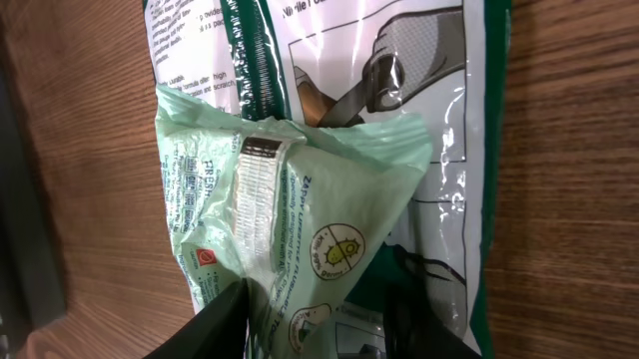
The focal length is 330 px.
distance from camera to the point at (482, 56)?
7.2 cm
How far is it from the point at (22, 200) over to the point at (235, 291)?
31.7 cm
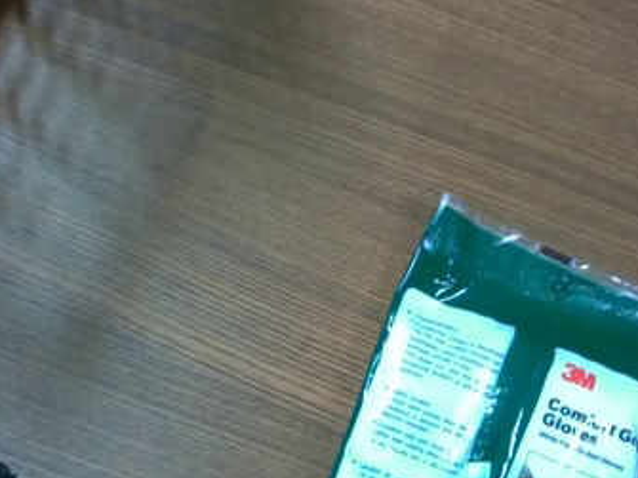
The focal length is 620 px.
distance from camera to the point at (482, 454)?
25.4 cm
How far is it from the point at (149, 341) over to the point at (48, 305)?
4.7 cm
